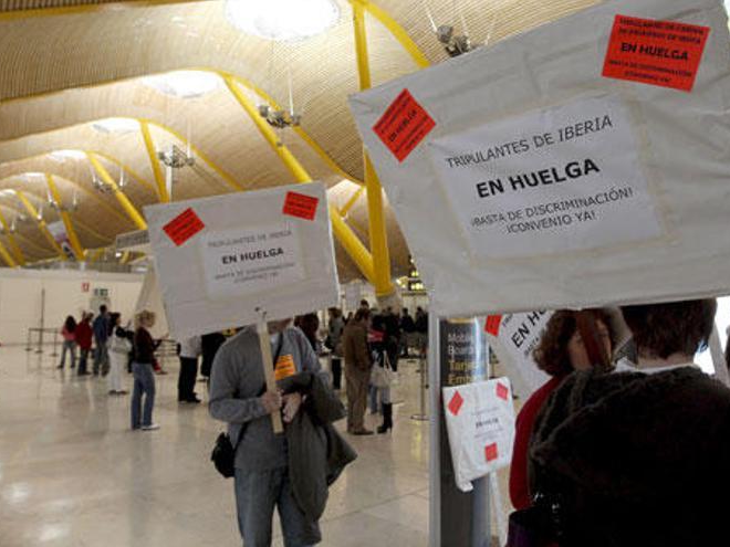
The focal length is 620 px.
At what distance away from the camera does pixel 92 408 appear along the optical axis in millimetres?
10448

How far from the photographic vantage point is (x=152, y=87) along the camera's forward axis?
23224 millimetres

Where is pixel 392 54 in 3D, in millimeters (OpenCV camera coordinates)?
(754, -6020, 16952)

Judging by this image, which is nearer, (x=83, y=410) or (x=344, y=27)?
(x=83, y=410)

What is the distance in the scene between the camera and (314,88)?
1861cm

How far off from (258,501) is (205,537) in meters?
1.95

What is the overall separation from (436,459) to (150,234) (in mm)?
2031

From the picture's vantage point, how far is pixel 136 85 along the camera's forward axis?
22930 mm

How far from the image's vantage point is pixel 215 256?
3.05m

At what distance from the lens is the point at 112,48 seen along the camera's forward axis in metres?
15.1

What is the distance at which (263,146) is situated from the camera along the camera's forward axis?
24626mm

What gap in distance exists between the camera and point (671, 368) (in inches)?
46.4

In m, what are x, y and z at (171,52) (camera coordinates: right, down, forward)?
(-5.16, -5.92, 16.76)

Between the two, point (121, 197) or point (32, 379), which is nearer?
point (32, 379)

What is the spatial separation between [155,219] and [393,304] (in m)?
14.7

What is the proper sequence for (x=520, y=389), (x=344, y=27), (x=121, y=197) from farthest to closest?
(x=121, y=197) > (x=344, y=27) > (x=520, y=389)

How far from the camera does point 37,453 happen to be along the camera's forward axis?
7201 millimetres

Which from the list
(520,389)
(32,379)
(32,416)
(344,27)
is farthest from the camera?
(344,27)

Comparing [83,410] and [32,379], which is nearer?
[83,410]

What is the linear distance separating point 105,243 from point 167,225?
141 ft

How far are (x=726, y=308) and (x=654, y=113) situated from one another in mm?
2296

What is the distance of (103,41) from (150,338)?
9.04m

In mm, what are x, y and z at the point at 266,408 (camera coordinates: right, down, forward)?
(-450, 616, 2840)
